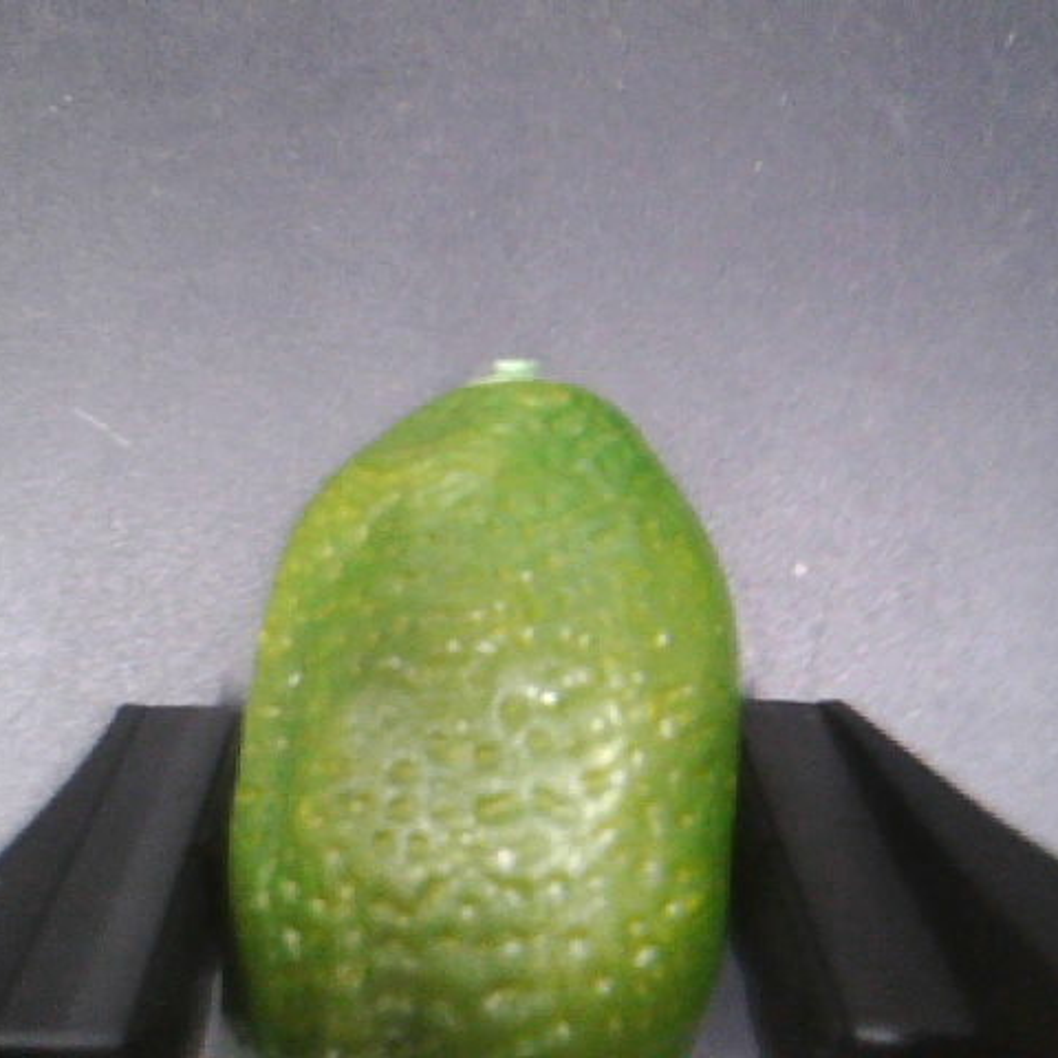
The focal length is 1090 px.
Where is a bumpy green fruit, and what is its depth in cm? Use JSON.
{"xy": [483, 814], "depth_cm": 9.0}
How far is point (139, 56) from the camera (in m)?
0.143
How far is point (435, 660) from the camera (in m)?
0.097
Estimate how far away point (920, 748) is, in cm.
12.8
